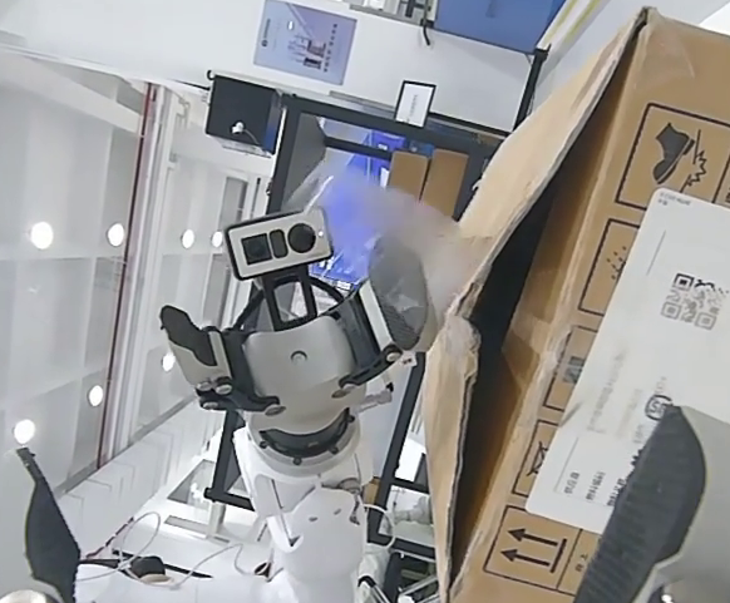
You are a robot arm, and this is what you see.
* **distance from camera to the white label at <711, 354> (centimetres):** 22.1
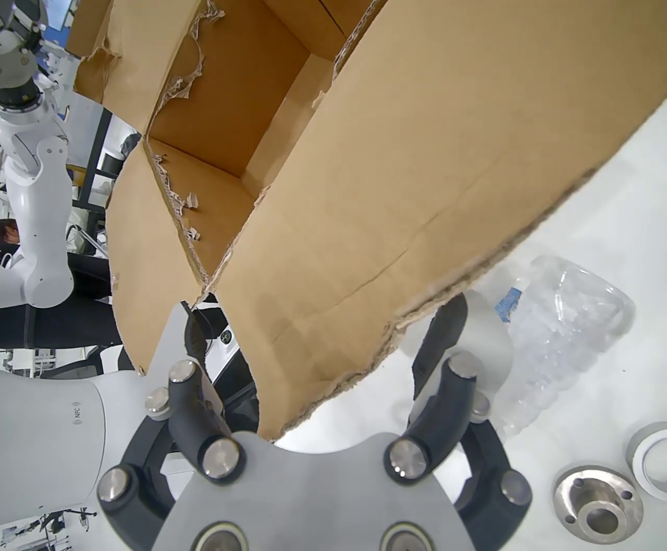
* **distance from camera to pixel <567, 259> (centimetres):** 18.4
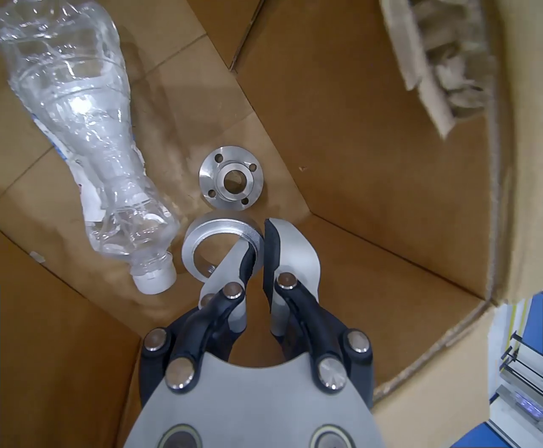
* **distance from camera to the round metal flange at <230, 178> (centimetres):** 18.3
